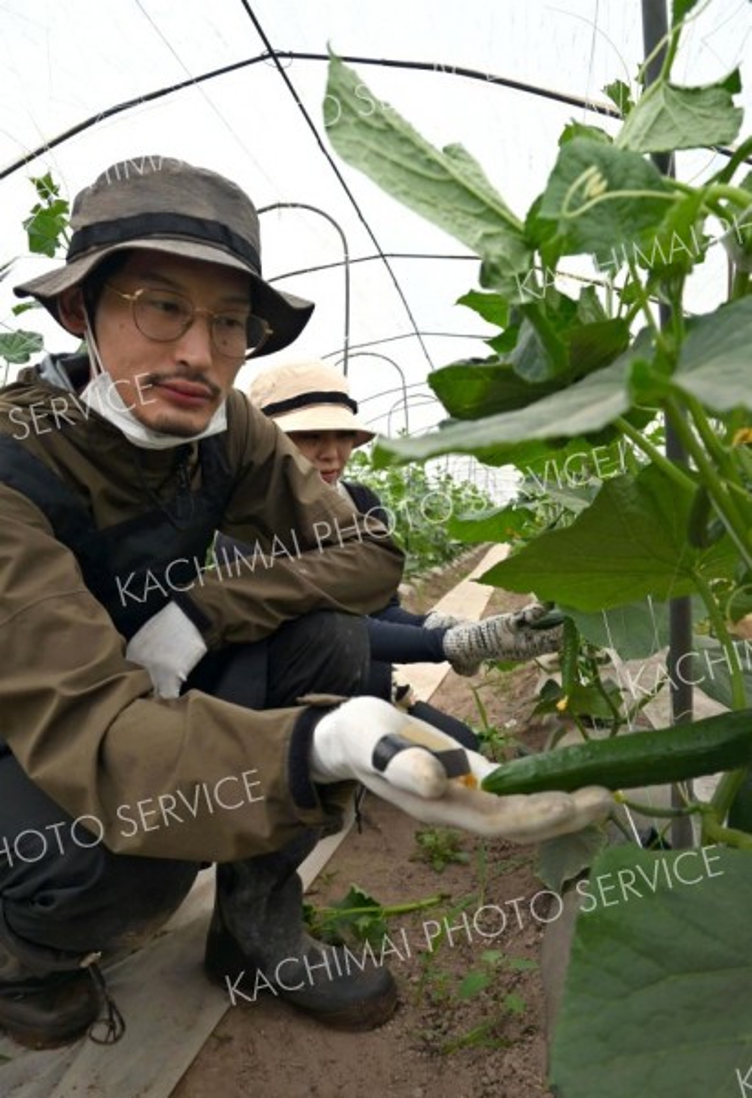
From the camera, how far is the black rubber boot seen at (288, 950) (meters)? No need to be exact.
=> 1.6 m or so.
